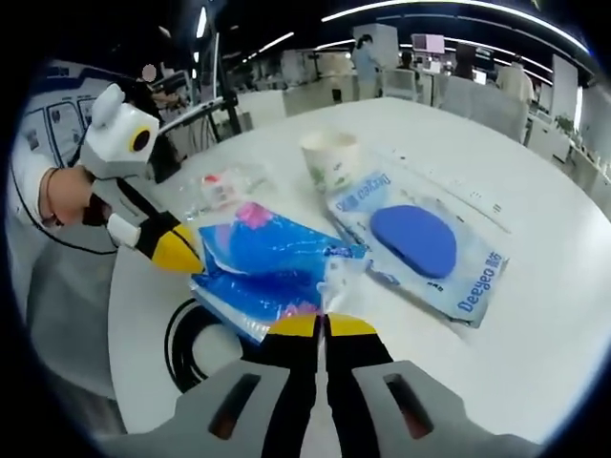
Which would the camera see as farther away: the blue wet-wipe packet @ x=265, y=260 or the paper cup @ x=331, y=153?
The paper cup
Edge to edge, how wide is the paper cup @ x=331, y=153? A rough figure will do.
7 cm
